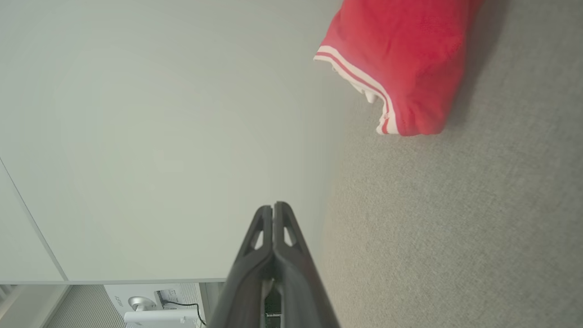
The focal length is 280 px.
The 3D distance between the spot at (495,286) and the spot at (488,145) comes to 3 inches.
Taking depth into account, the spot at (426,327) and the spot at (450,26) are 8 inches apart.
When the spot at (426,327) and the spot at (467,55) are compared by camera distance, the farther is the spot at (426,327).
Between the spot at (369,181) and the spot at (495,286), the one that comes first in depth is the spot at (495,286).
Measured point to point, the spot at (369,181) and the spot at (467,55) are 6 inches apart.
